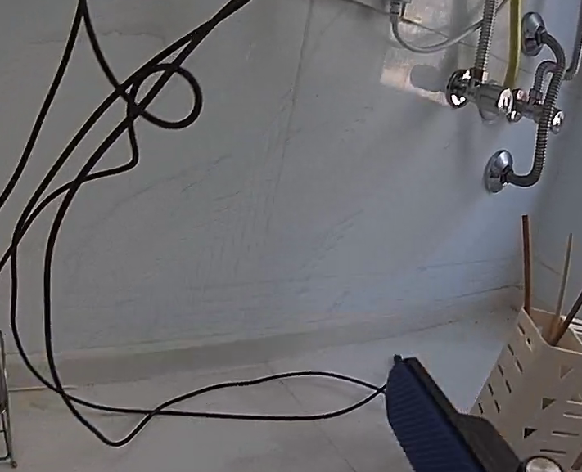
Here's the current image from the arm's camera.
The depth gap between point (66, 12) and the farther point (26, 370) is 98mm.
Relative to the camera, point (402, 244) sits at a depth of 639mm.
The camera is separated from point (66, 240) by 396mm.
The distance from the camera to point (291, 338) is 590mm.
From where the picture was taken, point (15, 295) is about 389mm away.
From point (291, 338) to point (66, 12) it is 427mm.
